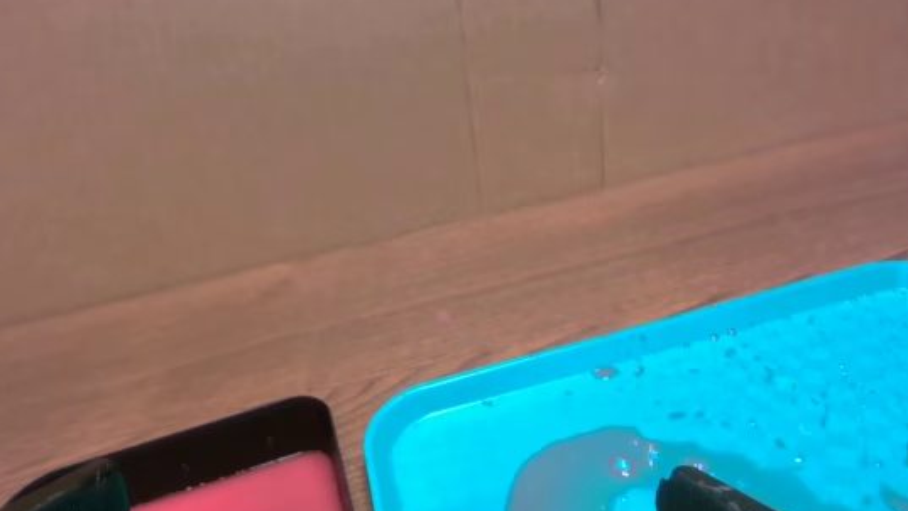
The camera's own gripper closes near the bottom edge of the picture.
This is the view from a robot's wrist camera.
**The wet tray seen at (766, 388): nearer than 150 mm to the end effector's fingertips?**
no

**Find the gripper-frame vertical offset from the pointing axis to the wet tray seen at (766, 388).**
down: 117 mm

